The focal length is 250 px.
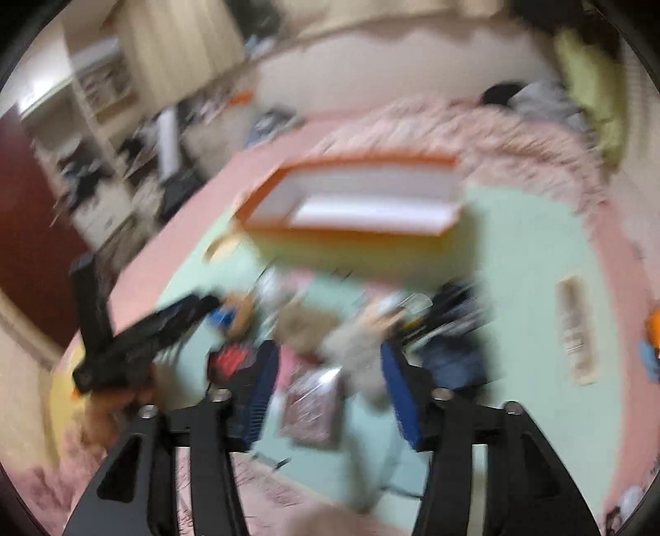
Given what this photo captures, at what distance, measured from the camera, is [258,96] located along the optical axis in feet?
4.49

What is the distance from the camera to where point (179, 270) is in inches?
15.00

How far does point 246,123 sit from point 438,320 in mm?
1748

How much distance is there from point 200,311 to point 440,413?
0.21 metres

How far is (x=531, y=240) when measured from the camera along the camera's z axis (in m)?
0.20

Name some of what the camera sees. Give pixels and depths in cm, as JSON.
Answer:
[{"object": "blurred dark card pack", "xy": [312, 406], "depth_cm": 15.6}]

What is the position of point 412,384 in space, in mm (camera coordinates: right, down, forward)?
(29, 37, 81)

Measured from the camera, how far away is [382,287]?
22.7 centimetres

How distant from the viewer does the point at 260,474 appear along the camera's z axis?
148 mm

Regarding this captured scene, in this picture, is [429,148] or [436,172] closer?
[436,172]

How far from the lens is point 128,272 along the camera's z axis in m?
0.85

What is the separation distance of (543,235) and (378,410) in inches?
9.49

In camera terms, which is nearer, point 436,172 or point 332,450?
point 332,450

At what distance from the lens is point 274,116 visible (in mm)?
1365

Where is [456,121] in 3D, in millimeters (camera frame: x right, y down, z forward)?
(492, -614, 758)

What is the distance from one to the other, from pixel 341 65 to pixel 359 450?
1605mm

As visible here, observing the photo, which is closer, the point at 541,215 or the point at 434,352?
the point at 434,352

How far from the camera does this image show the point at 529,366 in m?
0.14
